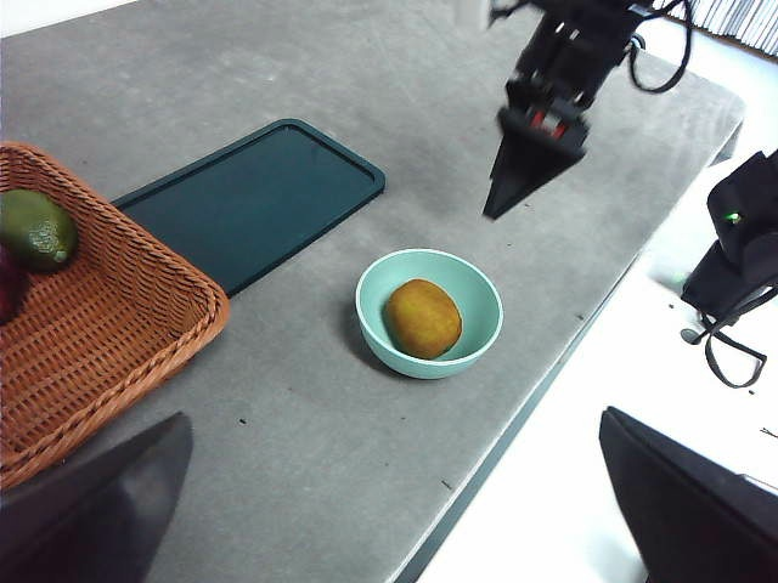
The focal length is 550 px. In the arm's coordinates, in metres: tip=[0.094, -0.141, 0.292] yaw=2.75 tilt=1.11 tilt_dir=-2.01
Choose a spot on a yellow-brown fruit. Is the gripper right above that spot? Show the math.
Yellow-brown fruit: pixel (422, 317)
Where the gripper would land: below the image
Gap right in the image ≈ 0.041 m
Gap up in the image ≈ 0.228 m
Image right, in the arm's axes = (cos(yaw), sin(yaw)) = (cos(2.75), sin(2.75)) = (-0.924, 0.382)
Image up, in the arm's axes = (-sin(yaw), cos(yaw)) = (-0.382, -0.924)
Move = gap right × image right + gap up × image up = 0.041 × (-0.924, 0.382) + 0.228 × (-0.382, -0.924) = (-0.125, -0.195) m
New position = tip + move = (0.094, -0.141) + (-0.125, -0.195) = (-0.031, -0.336) m
Length of the move = √((-0.125)² + (-0.195)²) = 0.232 m
Lined up (within 0.02 m)? 0.232 ≥ 0.02, so no
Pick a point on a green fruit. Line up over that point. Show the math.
Green fruit: pixel (38, 230)
Where the gripper would land: below the image
Gap right in the image ≈ -0.263 m
Gap up in the image ≈ 0.268 m
Image right, in the arm's axes = (cos(yaw), sin(yaw)) = (cos(2.75), sin(2.75)) = (-0.924, 0.382)
Image up, in the arm's axes = (-sin(yaw), cos(yaw)) = (-0.382, -0.924)
Move = gap right × image right + gap up × image up = -0.263 × (-0.924, 0.382) + 0.268 × (-0.382, -0.924) = (0.141, -0.348) m
New position = tip + move = (0.094, -0.141) + (0.141, -0.348) = (0.235, -0.489) m
Length of the move = √(0.141² + (-0.348)²) = 0.375 m
Lined up before the move (within 0.02 m)? 0.375 ≥ 0.02, so no
